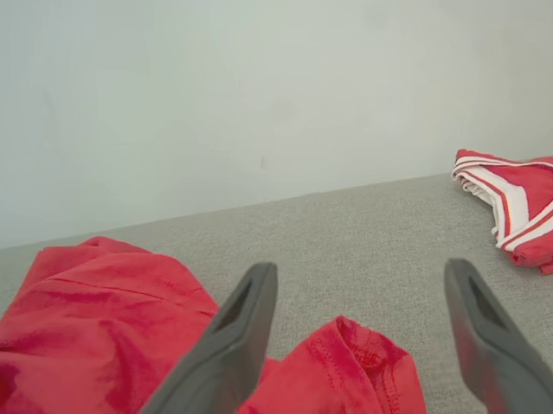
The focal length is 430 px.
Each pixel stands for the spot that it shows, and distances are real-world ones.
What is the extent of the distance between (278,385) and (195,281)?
97 millimetres

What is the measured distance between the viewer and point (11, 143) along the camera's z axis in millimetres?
715

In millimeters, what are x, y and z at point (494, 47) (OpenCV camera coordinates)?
(283, -213, 532)

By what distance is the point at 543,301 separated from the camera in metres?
0.223

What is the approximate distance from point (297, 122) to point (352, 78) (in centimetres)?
9.7

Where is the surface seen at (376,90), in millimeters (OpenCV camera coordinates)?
(138, -161, 585)

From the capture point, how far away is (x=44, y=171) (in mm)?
724

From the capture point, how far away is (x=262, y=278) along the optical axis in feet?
0.334

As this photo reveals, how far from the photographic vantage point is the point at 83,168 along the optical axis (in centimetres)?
71.1

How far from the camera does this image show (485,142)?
1.889 feet

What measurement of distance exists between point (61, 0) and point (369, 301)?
575 mm

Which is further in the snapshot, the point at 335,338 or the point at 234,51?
the point at 234,51

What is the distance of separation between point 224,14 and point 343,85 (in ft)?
0.556

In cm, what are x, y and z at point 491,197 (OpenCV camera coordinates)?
(17.7, -1.1, 32.8)

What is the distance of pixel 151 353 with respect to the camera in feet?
0.736

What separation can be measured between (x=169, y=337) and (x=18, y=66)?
1.882 ft

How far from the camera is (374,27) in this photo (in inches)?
21.96

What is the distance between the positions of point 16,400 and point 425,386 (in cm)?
20.3

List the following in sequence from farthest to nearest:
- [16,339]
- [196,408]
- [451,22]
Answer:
[451,22], [16,339], [196,408]

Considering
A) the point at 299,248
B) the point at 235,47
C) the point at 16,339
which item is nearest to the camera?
the point at 16,339

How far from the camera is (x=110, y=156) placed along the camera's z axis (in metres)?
0.696

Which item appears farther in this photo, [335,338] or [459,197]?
[459,197]
